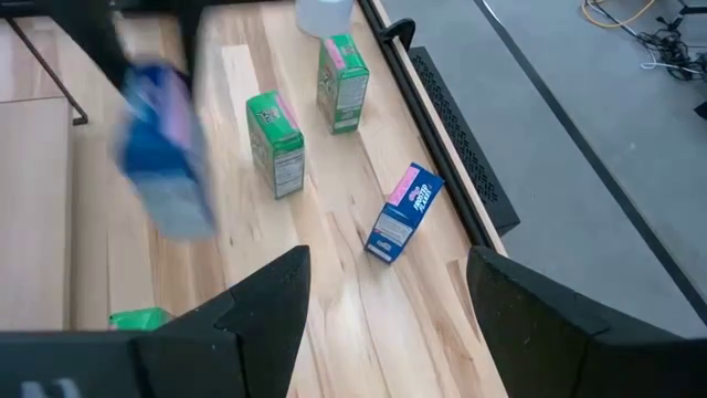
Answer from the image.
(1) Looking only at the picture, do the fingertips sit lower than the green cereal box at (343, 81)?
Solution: Yes.
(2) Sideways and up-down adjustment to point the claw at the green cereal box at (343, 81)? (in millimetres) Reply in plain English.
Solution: 31 mm to the left and 39 mm up.
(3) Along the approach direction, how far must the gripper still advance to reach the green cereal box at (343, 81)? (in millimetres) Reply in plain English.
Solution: 382 mm along the approach axis.
